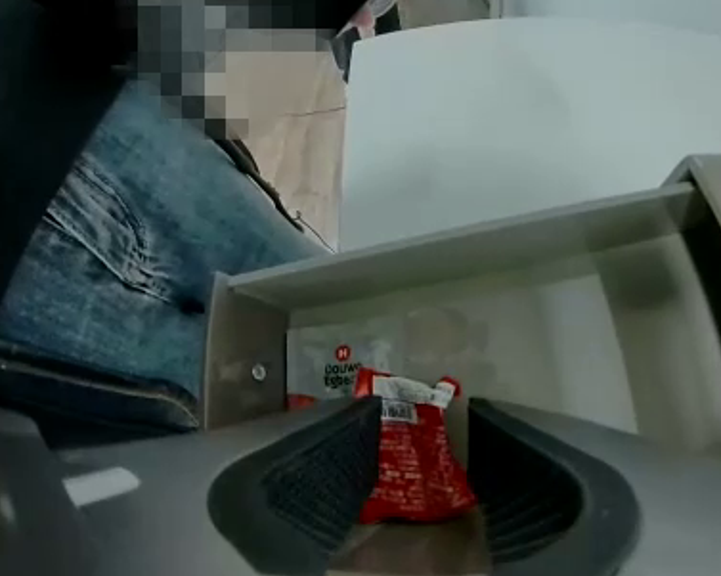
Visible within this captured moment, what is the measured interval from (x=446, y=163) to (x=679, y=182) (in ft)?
0.414

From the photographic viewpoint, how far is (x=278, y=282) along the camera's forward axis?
0.121 meters

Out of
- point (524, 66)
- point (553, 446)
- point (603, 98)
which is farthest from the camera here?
point (524, 66)

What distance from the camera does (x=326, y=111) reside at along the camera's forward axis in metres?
1.464

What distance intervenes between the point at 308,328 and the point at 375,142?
5.07 inches

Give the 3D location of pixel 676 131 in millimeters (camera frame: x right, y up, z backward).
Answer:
(214, 108, -107)

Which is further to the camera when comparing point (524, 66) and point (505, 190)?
point (524, 66)

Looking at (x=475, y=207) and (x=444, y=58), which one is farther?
(x=444, y=58)

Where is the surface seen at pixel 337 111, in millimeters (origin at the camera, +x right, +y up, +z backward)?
(-159, 947, -1431)

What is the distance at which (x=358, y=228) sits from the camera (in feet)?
0.548

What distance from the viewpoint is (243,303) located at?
0.426 feet

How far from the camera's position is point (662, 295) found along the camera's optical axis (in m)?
0.091

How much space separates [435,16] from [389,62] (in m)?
2.280

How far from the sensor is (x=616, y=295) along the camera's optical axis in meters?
0.103

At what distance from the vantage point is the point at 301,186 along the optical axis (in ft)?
4.320

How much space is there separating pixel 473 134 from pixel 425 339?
0.134 m

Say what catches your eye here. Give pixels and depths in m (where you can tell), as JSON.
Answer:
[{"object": "open drawer", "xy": [456, 278]}, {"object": "red packet", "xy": [414, 481]}, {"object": "white packet", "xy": [326, 366], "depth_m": 0.148}]

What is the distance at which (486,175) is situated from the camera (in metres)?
0.150
